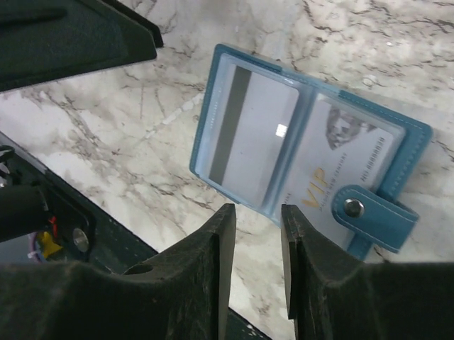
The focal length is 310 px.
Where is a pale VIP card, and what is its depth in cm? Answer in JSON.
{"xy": [347, 148], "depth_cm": 17.3}
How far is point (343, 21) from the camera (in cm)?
17.6
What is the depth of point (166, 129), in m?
0.265
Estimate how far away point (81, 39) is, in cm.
12.7
